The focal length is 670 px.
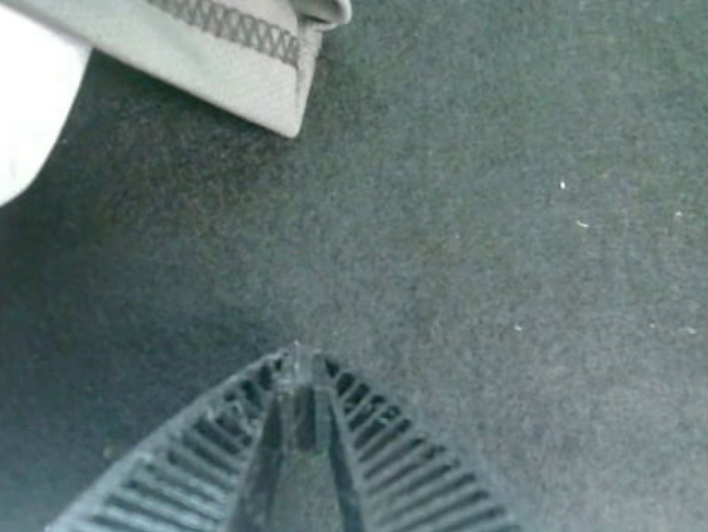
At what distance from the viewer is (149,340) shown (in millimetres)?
136

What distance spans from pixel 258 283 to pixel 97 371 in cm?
3.6

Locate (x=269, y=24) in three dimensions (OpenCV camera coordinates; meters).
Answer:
(-0.018, -0.050, 0.139)

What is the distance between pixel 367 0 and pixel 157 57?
0.05 m

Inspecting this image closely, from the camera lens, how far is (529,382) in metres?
0.14

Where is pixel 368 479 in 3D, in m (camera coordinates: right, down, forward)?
(0.002, 0.030, 0.096)

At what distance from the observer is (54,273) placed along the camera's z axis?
0.451 feet

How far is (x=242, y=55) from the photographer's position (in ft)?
0.46

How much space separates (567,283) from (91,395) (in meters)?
0.10

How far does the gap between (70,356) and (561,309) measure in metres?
0.10

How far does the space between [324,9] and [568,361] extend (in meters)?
0.09

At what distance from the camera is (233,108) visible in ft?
0.46

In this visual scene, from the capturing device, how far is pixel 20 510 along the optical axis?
0.13 metres

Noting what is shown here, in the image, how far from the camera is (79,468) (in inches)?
5.24

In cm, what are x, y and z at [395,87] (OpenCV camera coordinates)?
(0.9, -3.8, 14.4)

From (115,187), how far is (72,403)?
44 mm

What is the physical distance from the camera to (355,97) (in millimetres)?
144

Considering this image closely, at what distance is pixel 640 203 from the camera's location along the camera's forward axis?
0.14 meters
